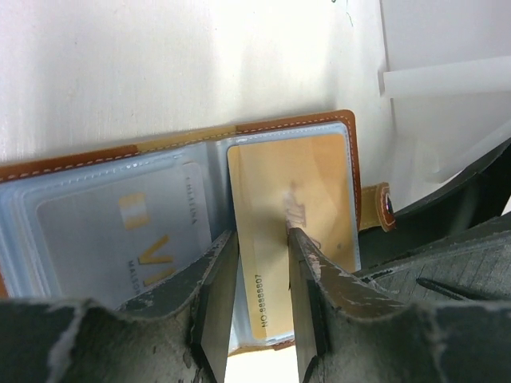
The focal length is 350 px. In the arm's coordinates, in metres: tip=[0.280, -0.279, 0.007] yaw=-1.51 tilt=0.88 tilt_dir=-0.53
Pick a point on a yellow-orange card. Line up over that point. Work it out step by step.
Yellow-orange card: pixel (291, 173)
Where the gripper would land: (260, 235)
Gap right in the image: about 0.008 m
Gap up in the image: about 0.028 m
Image right, in the arm's axes = (cos(yaw), sin(yaw)) = (cos(-1.51), sin(-1.51)) = (0.061, -0.998)
Image up, in the arm's axes = (-sin(yaw), cos(yaw)) = (0.998, 0.061)
Move = gap right * image right + gap up * image up = 0.008 * (0.061, -0.998) + 0.028 * (0.998, 0.061) = (0.028, -0.006) m
New position = tip + move = (0.280, -0.279) + (0.028, -0.006) = (0.308, -0.285) m
Length of the move = sqrt(0.028^2 + (-0.006)^2) = 0.029 m
Lined up to begin with (within 0.02 m)? 0.029 >= 0.02, so no
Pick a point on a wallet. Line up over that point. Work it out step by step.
Wallet: pixel (81, 225)
Where the gripper would land: (260, 235)
Gap right in the image: about -0.067 m
Gap up in the image: about 0.016 m
Image right, in the arm's axes = (cos(yaw), sin(yaw)) = (cos(-1.51), sin(-1.51)) = (0.061, -0.998)
Image up, in the arm's axes = (-sin(yaw), cos(yaw)) = (0.998, 0.061)
Move = gap right * image right + gap up * image up = -0.067 * (0.061, -0.998) + 0.016 * (0.998, 0.061) = (0.012, 0.068) m
New position = tip + move = (0.280, -0.279) + (0.012, 0.068) = (0.292, -0.211) m
Length of the move = sqrt(0.012^2 + 0.068^2) = 0.069 m
Lined up to begin with (within 0.02 m)? 0.069 >= 0.02, so no
